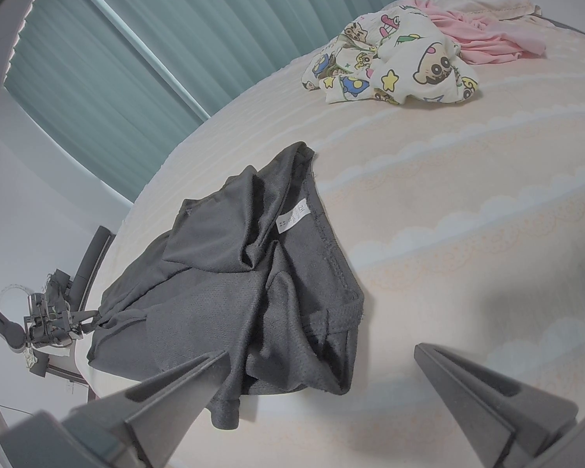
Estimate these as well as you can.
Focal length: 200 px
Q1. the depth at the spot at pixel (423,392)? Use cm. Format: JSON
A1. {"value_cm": 6.2}

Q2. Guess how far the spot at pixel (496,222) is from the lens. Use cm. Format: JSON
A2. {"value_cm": 8.0}

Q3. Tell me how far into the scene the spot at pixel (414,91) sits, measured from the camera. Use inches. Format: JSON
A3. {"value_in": 5.7}

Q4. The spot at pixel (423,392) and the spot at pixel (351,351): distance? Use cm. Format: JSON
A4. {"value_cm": 4.0}

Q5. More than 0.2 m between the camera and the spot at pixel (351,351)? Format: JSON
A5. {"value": false}

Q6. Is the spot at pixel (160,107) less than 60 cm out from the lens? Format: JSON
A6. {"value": false}

